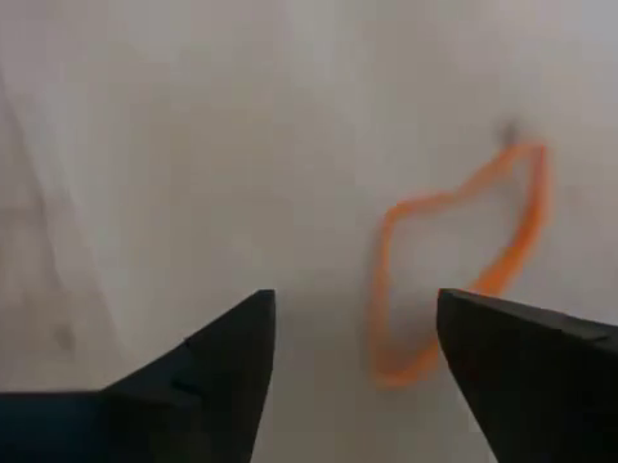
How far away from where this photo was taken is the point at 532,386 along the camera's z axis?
2.65 inches

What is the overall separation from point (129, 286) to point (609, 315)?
0.136 meters

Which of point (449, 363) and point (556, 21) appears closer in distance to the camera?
point (449, 363)

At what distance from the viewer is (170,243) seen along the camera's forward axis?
0.121 meters

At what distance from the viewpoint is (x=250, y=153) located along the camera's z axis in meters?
0.127

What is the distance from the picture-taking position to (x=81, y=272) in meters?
0.119

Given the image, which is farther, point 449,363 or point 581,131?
point 581,131

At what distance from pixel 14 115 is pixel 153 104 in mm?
43

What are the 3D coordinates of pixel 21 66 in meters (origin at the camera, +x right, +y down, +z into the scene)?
(-0.092, -0.053, 0.134)

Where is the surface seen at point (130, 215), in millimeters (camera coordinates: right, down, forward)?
(-52, -5, 123)

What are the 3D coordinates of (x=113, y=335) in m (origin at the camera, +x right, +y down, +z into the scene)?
(-0.054, 0.029, 0.115)

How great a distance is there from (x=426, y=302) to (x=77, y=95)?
0.406 feet

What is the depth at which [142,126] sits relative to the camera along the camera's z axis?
0.423 feet

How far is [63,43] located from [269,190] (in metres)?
0.085

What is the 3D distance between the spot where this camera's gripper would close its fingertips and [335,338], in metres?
0.013

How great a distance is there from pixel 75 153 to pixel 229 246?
0.184 feet

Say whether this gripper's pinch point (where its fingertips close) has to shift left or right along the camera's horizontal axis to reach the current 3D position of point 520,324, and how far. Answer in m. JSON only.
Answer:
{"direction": "right", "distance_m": 0.026}

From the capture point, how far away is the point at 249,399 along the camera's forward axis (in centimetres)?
7.8

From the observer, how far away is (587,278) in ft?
0.387

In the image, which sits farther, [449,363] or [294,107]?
[294,107]

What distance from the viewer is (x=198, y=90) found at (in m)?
0.132

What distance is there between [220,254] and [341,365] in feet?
0.151

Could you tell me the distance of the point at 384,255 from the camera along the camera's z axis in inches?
4.71

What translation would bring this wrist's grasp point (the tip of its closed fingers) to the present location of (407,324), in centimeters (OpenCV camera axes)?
(1.5, 0.7, 0.6)

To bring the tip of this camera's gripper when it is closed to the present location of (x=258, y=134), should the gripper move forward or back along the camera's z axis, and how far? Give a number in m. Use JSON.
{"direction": "forward", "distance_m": 0.019}
